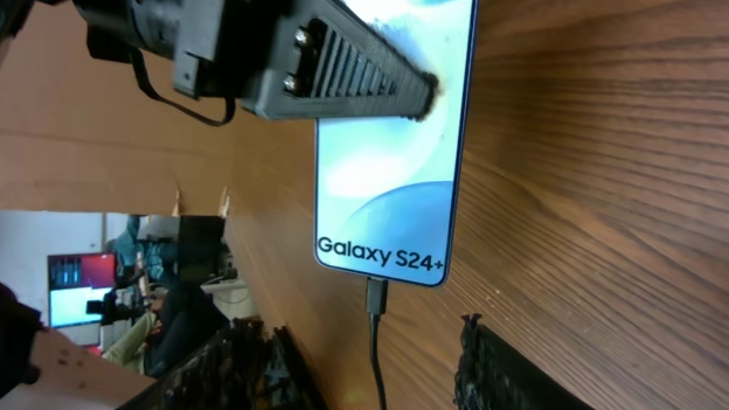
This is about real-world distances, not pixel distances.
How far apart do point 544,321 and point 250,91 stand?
0.230 meters

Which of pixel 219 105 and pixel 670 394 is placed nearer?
pixel 670 394

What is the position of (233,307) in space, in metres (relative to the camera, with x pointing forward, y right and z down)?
(3.287, -1.139, 0.892)

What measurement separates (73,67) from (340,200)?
0.702 meters

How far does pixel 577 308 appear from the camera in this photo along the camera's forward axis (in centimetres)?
23.4

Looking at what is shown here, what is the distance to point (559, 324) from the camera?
0.243m

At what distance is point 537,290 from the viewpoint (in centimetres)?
25.6

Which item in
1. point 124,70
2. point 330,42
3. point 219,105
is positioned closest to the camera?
point 330,42

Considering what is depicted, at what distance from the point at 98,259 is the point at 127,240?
79.9cm

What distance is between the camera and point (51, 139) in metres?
0.668

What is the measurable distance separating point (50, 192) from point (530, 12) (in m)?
0.828

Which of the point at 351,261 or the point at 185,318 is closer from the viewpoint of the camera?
the point at 351,261

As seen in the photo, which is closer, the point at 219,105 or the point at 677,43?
the point at 677,43

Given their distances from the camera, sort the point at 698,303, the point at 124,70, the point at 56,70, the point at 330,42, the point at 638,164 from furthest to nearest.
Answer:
the point at 124,70
the point at 56,70
the point at 638,164
the point at 698,303
the point at 330,42

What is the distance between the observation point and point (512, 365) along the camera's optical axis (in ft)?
0.228

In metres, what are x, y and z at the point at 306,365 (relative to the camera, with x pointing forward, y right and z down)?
(0.530, -0.081, 0.224)

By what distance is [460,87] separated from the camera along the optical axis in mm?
166

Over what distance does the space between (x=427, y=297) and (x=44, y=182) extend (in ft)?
2.411

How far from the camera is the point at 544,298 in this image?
0.252 metres

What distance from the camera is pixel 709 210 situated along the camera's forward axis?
185 mm

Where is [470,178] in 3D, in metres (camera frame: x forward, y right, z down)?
(0.307, 0.086, -0.022)

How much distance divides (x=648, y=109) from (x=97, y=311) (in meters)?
3.019

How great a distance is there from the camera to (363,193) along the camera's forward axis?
0.644ft
